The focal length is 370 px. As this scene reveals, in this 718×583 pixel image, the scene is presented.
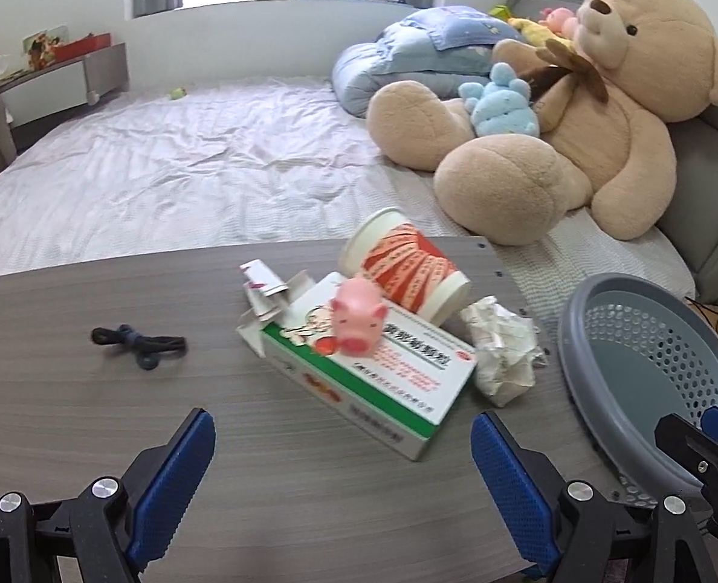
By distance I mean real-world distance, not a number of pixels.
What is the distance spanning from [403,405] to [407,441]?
21 millimetres

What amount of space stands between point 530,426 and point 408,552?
122 millimetres

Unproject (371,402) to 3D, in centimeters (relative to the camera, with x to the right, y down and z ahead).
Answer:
(0.7, 6.1, 19.9)

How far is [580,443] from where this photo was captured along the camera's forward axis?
0.217 m

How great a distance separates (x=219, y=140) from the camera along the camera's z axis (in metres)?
0.807

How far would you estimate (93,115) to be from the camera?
1.030 m

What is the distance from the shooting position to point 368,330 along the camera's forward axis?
0.697 feet

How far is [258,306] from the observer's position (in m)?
0.243

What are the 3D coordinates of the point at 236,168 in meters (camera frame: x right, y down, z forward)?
(-0.245, -0.250, 0.690)

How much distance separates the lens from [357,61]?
3.491ft

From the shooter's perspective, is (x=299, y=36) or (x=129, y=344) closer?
(x=129, y=344)

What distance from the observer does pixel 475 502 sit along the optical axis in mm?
186

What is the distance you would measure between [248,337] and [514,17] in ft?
4.887

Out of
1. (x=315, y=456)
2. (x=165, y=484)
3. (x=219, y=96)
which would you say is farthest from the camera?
(x=219, y=96)

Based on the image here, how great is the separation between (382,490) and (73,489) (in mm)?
196

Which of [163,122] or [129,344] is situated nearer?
[129,344]

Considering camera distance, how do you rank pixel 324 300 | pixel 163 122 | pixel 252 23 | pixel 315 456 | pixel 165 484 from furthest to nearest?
pixel 252 23
pixel 163 122
pixel 324 300
pixel 315 456
pixel 165 484

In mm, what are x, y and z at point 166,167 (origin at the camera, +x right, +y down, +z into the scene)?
(-407, -273, 686)

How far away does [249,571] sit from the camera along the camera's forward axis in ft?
0.478

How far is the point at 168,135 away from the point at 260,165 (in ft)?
1.230

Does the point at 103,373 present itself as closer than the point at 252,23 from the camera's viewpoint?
Yes

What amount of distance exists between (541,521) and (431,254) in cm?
20.9

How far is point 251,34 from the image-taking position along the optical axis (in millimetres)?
1322
